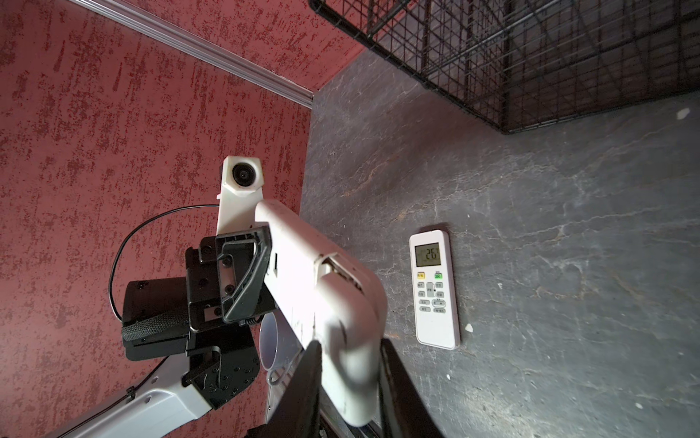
From the viewpoint of this photo, the remote control at (435, 299) is 0.30m away.
From the viewpoint of this photo, the spot at (101, 70) is 0.53m away.
From the viewpoint of this photo, the spot at (321, 81) is 0.72m away.
From the viewpoint of this photo, the spot at (228, 56) is 0.65m away.
From the viewpoint of this photo, the spot at (245, 218) is 0.24m away.
From the viewpoint of this photo, the spot at (208, 175) is 0.64m away.
The spot at (483, 144) lies at roughly 0.30m from the camera.
The estimated distance from the remote control at (435, 299) to the spot at (245, 218) is 0.24m.
